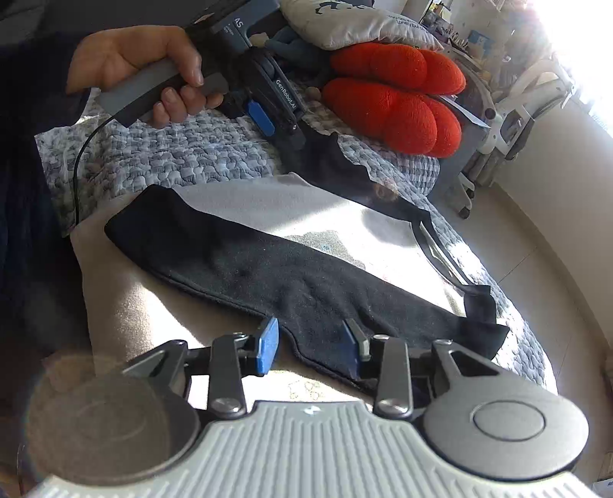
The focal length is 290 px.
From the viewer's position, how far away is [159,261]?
0.219 meters

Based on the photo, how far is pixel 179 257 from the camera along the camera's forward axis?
0.759 ft

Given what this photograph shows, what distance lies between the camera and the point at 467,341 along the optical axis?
0.271 m

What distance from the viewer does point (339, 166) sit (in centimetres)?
42.2

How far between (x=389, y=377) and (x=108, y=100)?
265mm

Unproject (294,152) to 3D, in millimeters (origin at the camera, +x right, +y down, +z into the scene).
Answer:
(-21, -150, 402)

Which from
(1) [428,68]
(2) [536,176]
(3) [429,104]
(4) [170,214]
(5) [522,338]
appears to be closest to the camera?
(4) [170,214]

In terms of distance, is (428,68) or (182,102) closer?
(182,102)

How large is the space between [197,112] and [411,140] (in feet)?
1.473

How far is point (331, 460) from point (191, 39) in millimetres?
271

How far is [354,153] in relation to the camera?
0.479 m

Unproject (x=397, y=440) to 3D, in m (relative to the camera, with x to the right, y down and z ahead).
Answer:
(0.017, 0.036, 0.045)

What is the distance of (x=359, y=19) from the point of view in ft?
1.652

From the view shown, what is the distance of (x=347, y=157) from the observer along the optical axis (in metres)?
0.464

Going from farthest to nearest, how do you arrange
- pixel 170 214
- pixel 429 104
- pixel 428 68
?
pixel 429 104 → pixel 428 68 → pixel 170 214

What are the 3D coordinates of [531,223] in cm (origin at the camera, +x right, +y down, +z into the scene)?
(166.5, -23.0, 164.5)

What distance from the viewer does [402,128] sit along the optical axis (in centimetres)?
52.0

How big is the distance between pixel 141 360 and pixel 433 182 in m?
0.819

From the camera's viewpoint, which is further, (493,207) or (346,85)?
(493,207)

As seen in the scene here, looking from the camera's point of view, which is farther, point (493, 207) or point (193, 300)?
point (493, 207)

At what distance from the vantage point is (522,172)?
165.3 centimetres

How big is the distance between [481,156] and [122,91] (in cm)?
207.2

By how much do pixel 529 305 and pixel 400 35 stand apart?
4.436ft
